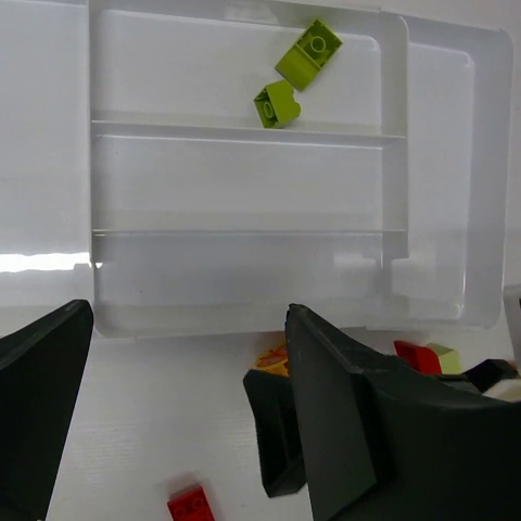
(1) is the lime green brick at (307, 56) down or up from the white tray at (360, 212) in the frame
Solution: up
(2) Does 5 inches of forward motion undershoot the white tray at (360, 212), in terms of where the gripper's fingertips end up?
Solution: yes
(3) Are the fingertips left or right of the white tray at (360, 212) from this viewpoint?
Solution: left
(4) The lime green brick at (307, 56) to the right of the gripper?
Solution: yes
